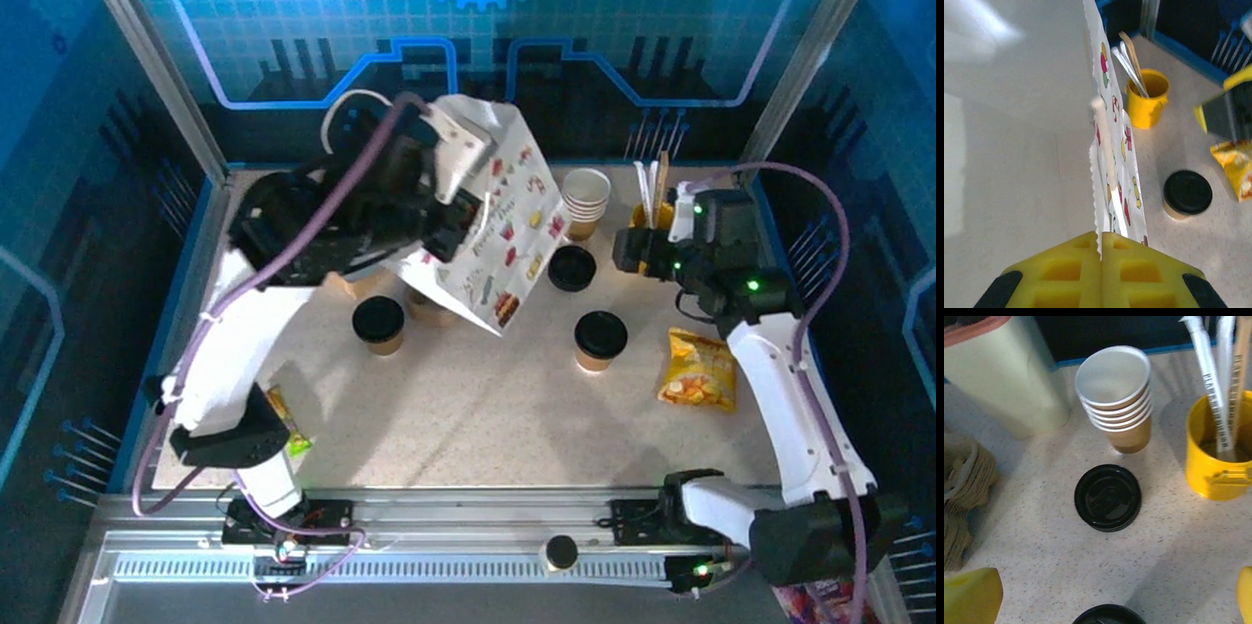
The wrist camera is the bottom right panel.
Query: Is the yellow pot seen at (1230, 452) rightward of where the gripper currently is?
Result: yes
Query: Say how far the tool tip is from the loose black lid seen at (1108, 498). I need it in cm. Don't use digits.
Result: twenty-eight centimetres
Query: Depth of the yellow pot seen at (1230, 452) from the viewer? I need it in cm. Don't use digits.
Result: thirty-two centimetres
